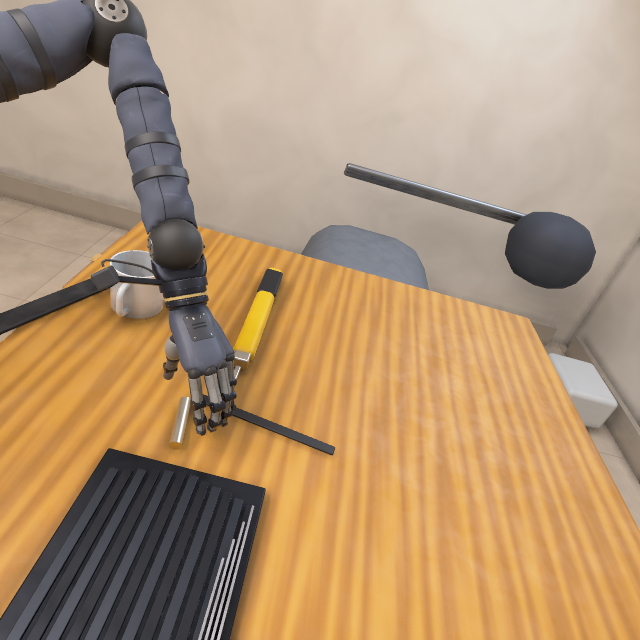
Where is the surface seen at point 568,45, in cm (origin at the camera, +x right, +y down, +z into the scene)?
(109.1, -120.5, 207.3)

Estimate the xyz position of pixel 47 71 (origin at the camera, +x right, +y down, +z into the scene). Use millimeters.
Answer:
(-342, -312, 593)

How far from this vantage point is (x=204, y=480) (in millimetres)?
630

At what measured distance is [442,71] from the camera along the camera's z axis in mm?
2172

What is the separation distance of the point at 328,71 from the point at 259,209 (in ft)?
2.55

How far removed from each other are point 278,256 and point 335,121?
1364 mm

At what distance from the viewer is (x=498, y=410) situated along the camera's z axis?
3.098 feet

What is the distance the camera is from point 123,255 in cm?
89.5

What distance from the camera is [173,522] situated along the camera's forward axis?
568 mm

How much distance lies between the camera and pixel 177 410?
2.357ft

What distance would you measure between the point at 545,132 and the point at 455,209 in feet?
1.76

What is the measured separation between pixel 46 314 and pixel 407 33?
199.8cm

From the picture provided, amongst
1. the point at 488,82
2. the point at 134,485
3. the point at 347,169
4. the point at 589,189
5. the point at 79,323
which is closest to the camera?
the point at 134,485

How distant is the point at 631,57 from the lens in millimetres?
2074

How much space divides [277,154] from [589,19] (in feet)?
4.91

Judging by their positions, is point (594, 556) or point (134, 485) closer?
point (134, 485)

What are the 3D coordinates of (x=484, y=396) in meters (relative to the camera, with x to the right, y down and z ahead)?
(0.338, 0.157, 0.971)

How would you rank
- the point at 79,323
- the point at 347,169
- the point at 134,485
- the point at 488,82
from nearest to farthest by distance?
the point at 134,485, the point at 79,323, the point at 347,169, the point at 488,82

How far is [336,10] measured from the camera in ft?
6.84

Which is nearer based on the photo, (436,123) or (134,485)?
(134,485)

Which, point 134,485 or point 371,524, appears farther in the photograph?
point 371,524

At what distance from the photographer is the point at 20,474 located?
1.931 ft
